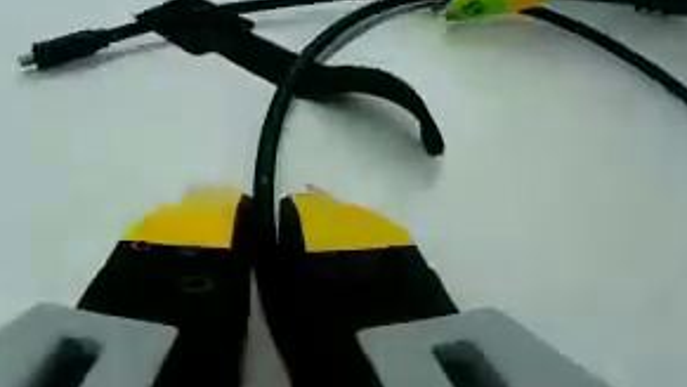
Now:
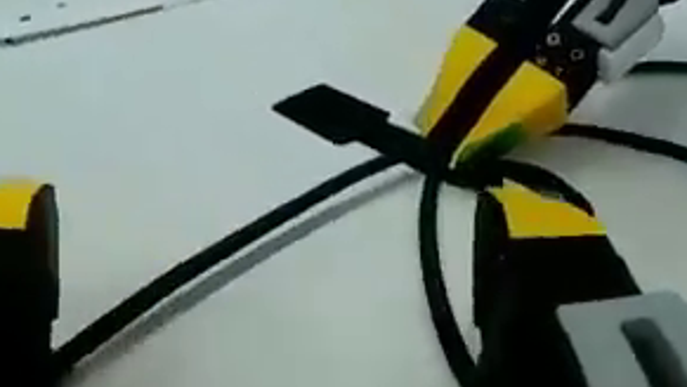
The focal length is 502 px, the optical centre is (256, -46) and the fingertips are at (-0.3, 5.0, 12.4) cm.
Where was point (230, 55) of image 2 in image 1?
out of view
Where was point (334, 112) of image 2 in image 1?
[196, 20]
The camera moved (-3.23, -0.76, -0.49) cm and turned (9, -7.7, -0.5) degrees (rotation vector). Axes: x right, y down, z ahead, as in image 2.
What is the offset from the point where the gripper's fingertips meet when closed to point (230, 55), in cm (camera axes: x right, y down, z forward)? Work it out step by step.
Match in image 1: out of view, so can't triangulate
Depth ~ 28.3 cm
Right of the camera = (x - centre x) * depth / focal length = (230 - 256) * 28.3 / 502 = -1.5 cm
Down from the camera = (y - centre y) * depth / focal length = (55 - (-46)) * 28.3 / 502 = 5.7 cm
From the fingertips = (right, down, depth) - fingertips = (-1.5, 5.7, 28.3) - (-0.3, 5.0, 12.4) = (-1.2, 0.7, 15.9) cm
Between the fingers? no
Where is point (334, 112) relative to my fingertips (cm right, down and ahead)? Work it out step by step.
Match in image 1: (196, 20)
Lens distortion: small
Corrected for the turn = (196, 20) rotated by (-9, 7.7, 0.5) degrees = (262, 102)
Shift in x = 262 - 334 = -72 px
Pixels from centre = 262 - 256 = 6 px
Depth = (focal length * move right - pixels from centre * move ahead) / shift = (502 * (-3.23) - 6 * (-0.49)) / (-72) = (-1621.46 - (-2.94)) / (-72) = -1618.52 / (-72) = 22.5 cm
Right of the camera ~ 3.6 cm
Down from the camera ~ 7.4 cm
From the fingertips = (right, down, depth) - fingertips = (3.6, 7.4, 22.5) - (-0.3, 5.0, 12.4) = (3.9, 2.4, 10.1) cm
Between the fingers? no
